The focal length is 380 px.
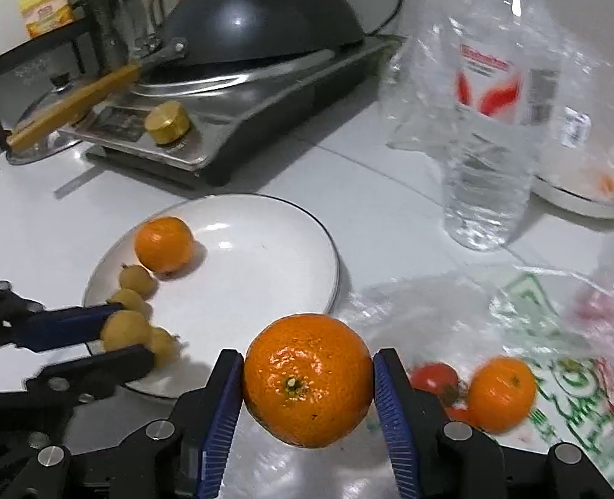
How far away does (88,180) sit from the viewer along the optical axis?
432 mm

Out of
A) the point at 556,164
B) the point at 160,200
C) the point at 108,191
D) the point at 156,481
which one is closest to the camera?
the point at 156,481

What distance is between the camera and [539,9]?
163 mm

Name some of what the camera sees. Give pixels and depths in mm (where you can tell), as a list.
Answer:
- clear plastic bag (559, 409)
- red tomato (432, 378): 179 mm

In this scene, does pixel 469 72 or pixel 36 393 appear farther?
pixel 469 72

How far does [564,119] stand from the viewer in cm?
26.6

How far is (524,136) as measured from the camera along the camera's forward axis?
207 mm

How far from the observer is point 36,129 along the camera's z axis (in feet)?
1.086

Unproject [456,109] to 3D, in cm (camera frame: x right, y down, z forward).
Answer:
(10.4, -9.8, 23.8)

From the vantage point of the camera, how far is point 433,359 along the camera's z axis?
20.7 cm

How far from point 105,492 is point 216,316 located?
186 millimetres

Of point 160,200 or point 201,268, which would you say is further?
point 160,200

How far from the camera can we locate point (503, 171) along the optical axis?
0.230 metres

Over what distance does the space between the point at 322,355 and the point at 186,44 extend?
42.8cm

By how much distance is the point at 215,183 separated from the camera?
37.2cm

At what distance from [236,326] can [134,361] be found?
9.5 cm

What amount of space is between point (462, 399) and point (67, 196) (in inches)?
18.59

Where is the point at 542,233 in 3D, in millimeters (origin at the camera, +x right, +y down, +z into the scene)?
(205, -15, 286)
